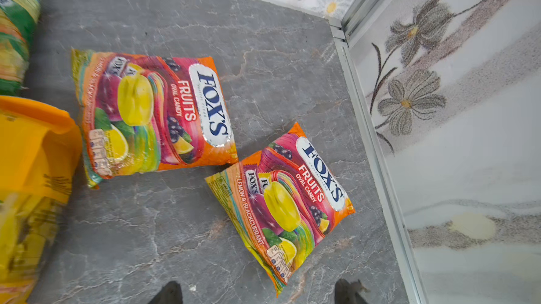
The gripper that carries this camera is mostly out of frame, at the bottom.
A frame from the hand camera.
How far must I push the gripper forward so the fingertips line up with the bag at (279, 193)? A rough figure will do.
~13 cm

What lateral offset do the fingertips have to make up to be aligned with the bag at (279, 193)? A rough figure will do.
3 cm to the right

